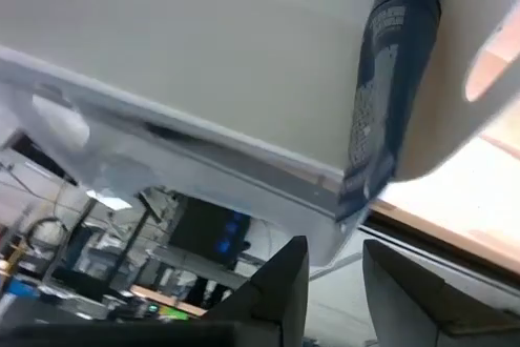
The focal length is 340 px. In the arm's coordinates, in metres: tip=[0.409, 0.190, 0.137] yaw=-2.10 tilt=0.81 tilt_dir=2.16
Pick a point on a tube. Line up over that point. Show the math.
Tube: pixel (382, 95)
Spot straight below the gripper: (357, 200)
Offset right in the image ~ -0.004 m
Offset up in the image ~ 0.023 m
Image right, in the arm's axes = (cos(yaw), sin(yaw)) = (cos(-2.10), sin(-2.10)) = (-0.505, -0.863)
Image up, in the arm's axes = (-sin(yaw), cos(yaw)) = (0.863, -0.505)
Move = offset right * image right + offset up * image up = -0.004 * (-0.505, -0.863) + 0.023 * (0.863, -0.505) = (0.022, -0.008) m
Goal = tip + move = (0.409, 0.190) + (0.022, -0.008) = (0.431, 0.182) m
Length of the move = sqrt(0.022**2 + (-0.008)**2) = 0.023 m
Lined up already (within 0.02 m)? 0.023 >= 0.02, so no
